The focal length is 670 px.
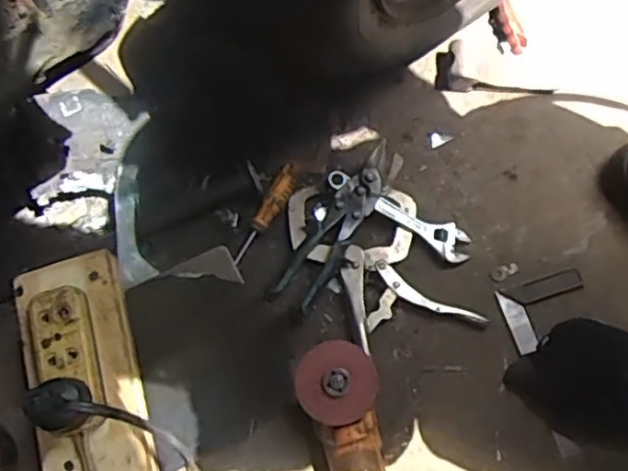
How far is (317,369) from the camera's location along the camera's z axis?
71.1cm

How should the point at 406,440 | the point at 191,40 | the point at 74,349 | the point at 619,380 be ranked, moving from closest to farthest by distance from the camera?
the point at 619,380 → the point at 74,349 → the point at 406,440 → the point at 191,40

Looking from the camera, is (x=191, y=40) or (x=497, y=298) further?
(x=191, y=40)

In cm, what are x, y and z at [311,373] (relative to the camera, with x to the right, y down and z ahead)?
(-0.3, 14.6, 70.8)

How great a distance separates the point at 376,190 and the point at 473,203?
5.28 inches

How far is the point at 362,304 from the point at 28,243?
0.431 metres

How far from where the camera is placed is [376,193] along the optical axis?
83.7 cm

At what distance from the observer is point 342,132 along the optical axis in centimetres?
90.6

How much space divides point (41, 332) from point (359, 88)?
59.1cm

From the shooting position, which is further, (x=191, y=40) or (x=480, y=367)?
(x=191, y=40)

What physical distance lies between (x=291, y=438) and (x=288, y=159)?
1.167 ft

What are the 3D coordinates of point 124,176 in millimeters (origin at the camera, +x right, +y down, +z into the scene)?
(-236, -74, 838)

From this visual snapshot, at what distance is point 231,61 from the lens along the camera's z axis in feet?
3.251

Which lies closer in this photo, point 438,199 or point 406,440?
point 406,440

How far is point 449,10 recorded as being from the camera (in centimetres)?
78.8

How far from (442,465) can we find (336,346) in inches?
7.86

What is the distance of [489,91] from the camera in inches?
36.23

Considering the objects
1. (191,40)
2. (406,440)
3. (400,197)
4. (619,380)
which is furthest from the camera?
(191,40)

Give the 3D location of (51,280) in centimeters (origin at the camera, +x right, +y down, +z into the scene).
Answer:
(-21.3, 3.6, 54.7)

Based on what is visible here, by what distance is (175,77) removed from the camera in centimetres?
95.4

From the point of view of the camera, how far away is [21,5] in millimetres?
380

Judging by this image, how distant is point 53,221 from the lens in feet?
2.835

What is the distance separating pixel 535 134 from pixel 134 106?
54.4 centimetres
